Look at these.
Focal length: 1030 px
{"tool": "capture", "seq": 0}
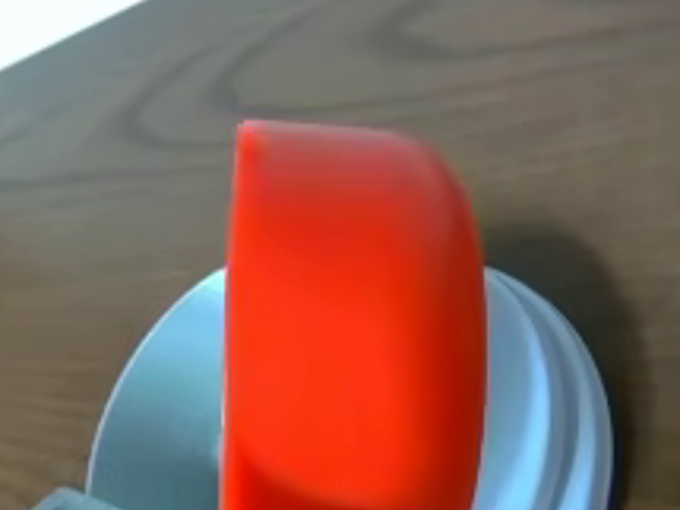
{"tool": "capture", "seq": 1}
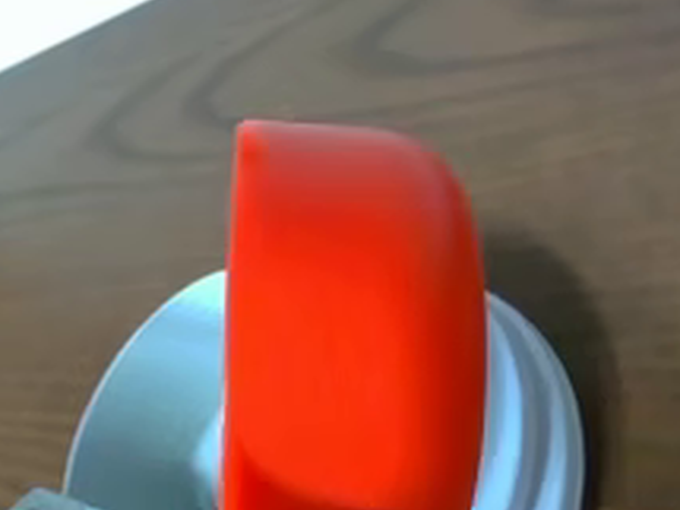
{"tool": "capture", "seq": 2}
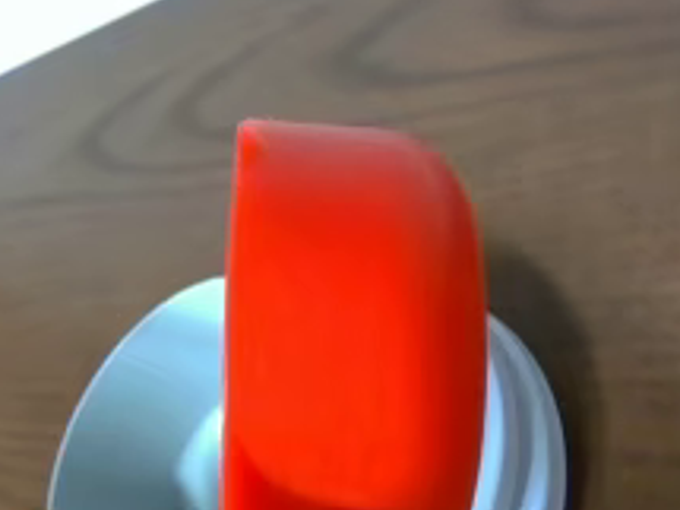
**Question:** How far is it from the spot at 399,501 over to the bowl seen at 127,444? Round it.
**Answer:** 11 in

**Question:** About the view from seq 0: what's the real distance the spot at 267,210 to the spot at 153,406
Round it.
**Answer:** 10 in

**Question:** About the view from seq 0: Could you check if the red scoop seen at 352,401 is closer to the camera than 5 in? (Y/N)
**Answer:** Y

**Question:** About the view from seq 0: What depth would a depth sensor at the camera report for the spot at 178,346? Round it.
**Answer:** 13 in

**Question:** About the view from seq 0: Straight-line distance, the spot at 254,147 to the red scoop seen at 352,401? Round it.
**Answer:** 1 in

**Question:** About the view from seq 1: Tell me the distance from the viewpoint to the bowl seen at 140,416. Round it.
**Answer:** 13 in

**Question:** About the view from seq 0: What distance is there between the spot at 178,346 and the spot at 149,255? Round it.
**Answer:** 8 in

